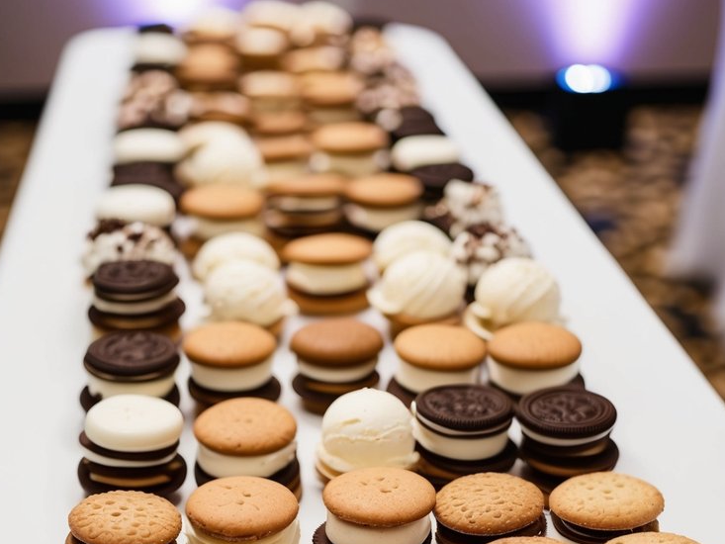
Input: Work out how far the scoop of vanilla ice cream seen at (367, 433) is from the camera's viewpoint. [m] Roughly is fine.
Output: 0.89 m
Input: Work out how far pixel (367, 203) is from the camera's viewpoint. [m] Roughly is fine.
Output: 1.21 m
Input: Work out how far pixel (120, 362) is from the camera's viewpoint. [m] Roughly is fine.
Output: 0.96 m
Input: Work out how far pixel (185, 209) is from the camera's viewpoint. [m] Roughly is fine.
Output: 1.20 m
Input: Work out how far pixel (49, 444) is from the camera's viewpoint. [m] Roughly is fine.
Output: 0.96 m
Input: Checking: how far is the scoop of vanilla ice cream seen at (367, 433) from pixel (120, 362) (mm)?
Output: 149 mm
